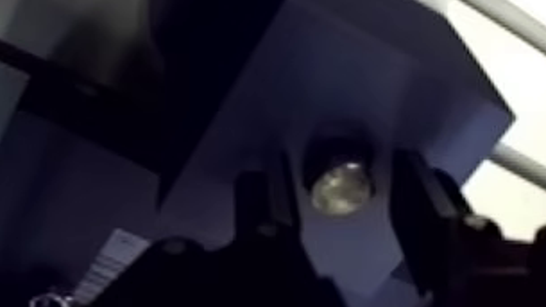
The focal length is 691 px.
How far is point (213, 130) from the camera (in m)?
0.180
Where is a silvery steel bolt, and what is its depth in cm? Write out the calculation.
Pixel: (340, 184)
Endpoints: (311, 188), (371, 188)
Size in the image = 371 - 311 = 60 px
True size ~ 1.6 cm
Distance from the camera = focal length * true size / size in the image = 691 * 1.6 / 60 = 18.4 cm
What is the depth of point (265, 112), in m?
0.178
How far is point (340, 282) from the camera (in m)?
0.208
